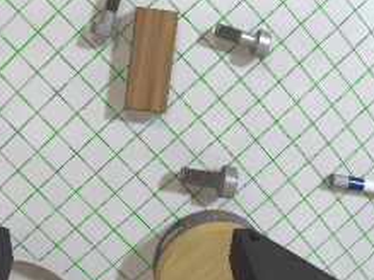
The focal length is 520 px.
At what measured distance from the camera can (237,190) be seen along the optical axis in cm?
37.2

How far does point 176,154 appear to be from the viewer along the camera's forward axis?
36.2 cm

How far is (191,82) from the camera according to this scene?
0.354m

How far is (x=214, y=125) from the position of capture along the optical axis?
1.185 feet

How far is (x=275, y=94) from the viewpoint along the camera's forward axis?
36.2cm

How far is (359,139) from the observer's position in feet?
1.232

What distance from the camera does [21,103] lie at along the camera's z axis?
34.3 cm

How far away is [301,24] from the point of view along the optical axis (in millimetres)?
355

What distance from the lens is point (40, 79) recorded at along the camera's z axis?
0.342m
